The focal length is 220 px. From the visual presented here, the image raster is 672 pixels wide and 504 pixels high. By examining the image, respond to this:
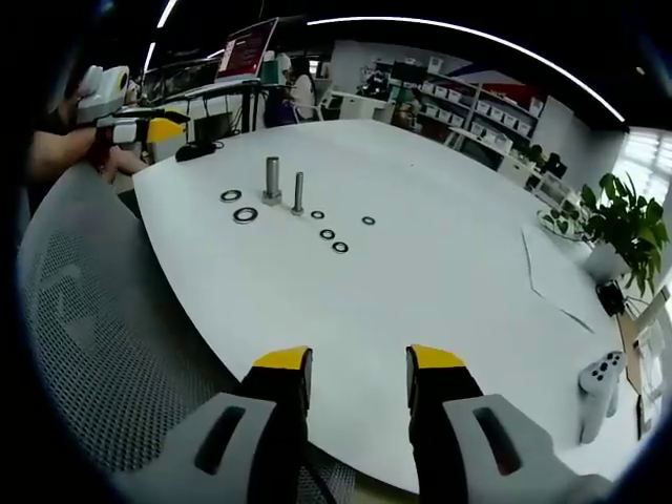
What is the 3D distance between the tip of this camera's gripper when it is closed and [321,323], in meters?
0.069

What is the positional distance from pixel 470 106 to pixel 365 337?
6034 millimetres

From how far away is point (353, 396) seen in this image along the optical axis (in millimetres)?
142

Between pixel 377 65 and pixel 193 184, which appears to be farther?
pixel 377 65

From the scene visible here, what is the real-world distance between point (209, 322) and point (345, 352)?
12.4cm

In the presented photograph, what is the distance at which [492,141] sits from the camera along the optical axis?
2594 millimetres

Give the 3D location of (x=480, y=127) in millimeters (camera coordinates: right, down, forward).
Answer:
(3150, -2942, 4025)

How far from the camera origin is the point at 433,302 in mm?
224

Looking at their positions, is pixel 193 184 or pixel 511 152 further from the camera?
pixel 511 152

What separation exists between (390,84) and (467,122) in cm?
209.9

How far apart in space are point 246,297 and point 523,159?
3719 mm

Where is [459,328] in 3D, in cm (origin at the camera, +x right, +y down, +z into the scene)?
(11.7, 8.3, 20.3)

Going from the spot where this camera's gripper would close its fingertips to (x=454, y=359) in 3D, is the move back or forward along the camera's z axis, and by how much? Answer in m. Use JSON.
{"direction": "back", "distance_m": 0.044}

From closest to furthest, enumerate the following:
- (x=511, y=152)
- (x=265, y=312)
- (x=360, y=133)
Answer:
1. (x=265, y=312)
2. (x=360, y=133)
3. (x=511, y=152)

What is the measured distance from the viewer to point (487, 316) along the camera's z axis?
0.219 meters

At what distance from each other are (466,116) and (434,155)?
520.8 cm

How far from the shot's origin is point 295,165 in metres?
0.424

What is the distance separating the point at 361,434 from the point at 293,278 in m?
0.157

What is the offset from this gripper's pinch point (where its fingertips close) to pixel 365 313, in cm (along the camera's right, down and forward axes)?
(0.5, 0.4, 7.4)

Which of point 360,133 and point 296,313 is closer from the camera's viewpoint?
point 296,313

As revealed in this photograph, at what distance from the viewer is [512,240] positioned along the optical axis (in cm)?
37.5

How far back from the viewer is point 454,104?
424.6 centimetres

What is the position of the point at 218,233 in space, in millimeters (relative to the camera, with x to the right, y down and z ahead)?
(-163, -21, 243)

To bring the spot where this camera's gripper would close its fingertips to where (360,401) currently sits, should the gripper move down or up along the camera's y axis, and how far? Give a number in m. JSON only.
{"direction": "down", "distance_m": 0.060}

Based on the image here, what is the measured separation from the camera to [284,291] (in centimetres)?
20.4

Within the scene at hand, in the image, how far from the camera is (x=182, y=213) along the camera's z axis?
25.8 centimetres

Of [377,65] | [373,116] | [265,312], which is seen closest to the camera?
[265,312]
